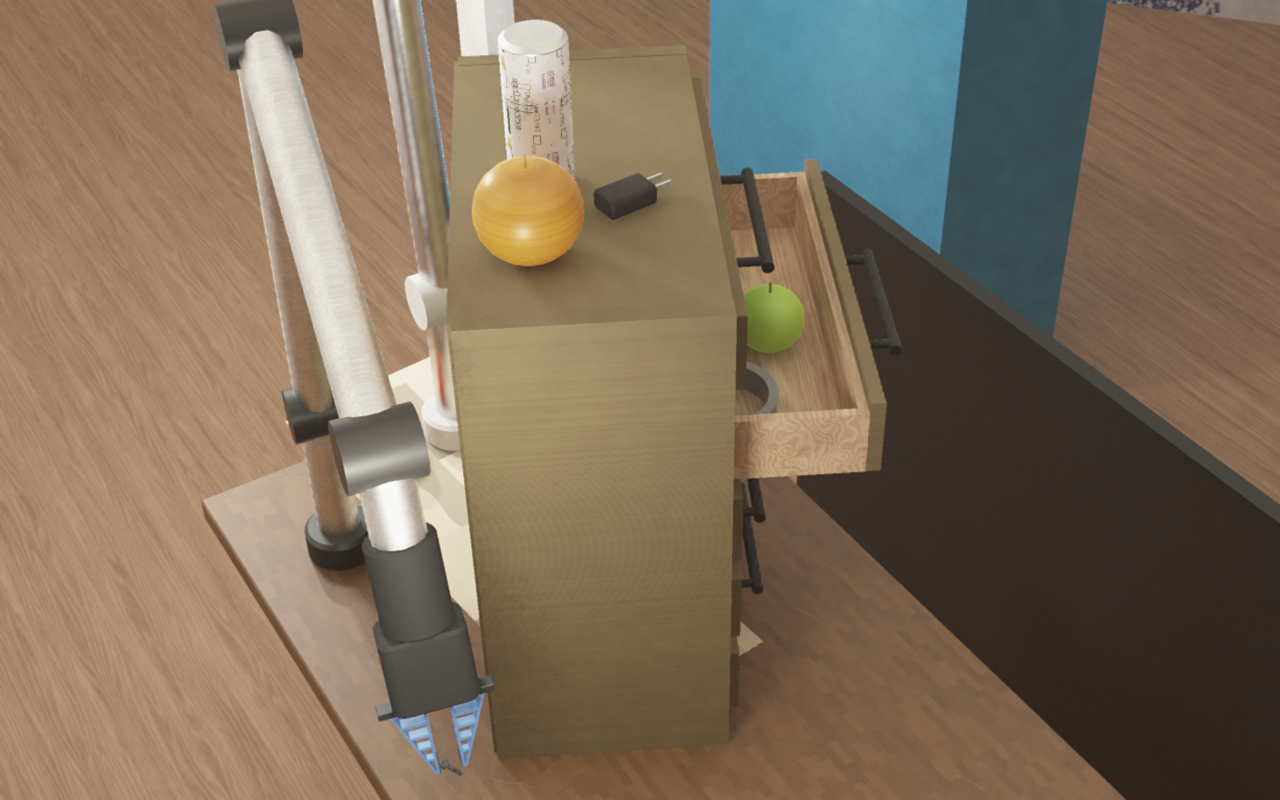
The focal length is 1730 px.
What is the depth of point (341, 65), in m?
3.965
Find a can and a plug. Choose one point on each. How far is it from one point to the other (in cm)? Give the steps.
Can: at (537, 92), depth ≈ 131.6 cm
Plug: at (628, 194), depth ≈ 135.1 cm
Offset in the image plane ≈ 10.1 cm
Depth offset = 135.1 − 131.6 = 3.5 cm
Distance = √(offset in the image plane² + depth offset²) = √(10.1² + 3.5²) = 10.7 cm
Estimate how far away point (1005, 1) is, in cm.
251.0
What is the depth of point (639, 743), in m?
1.546
